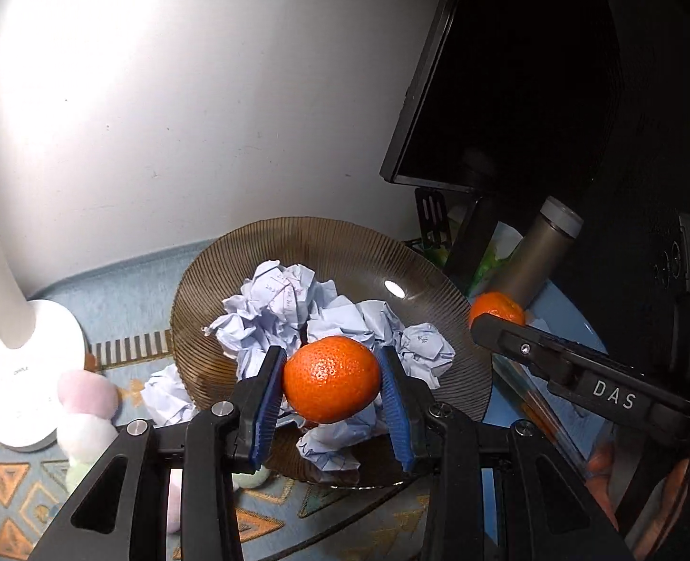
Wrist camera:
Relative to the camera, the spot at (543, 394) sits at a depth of 28.8 cm.
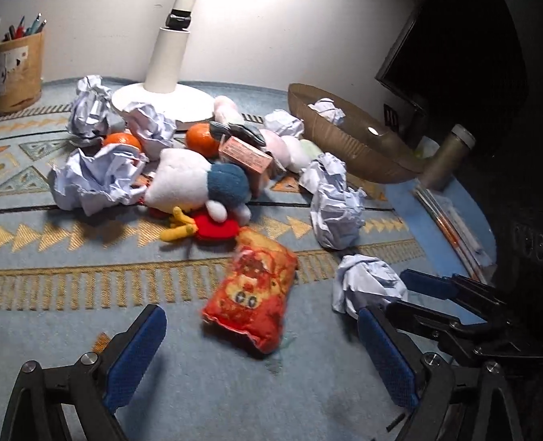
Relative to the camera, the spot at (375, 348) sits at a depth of 8.7 cm.
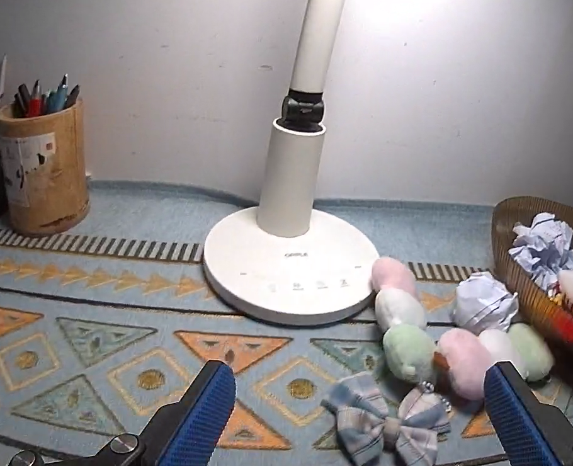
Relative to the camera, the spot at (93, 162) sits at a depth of 40.1 cm.
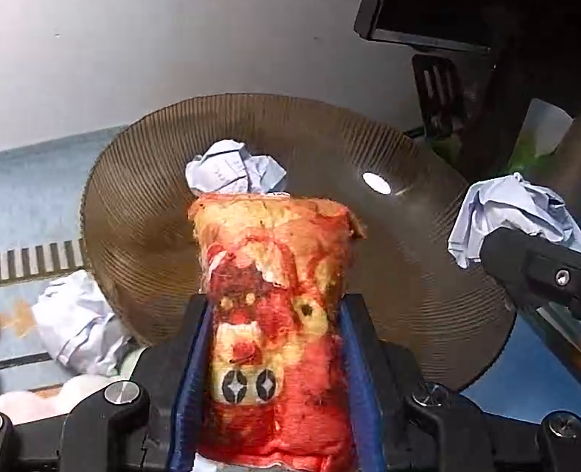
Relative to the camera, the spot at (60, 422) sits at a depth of 7.5 cm.
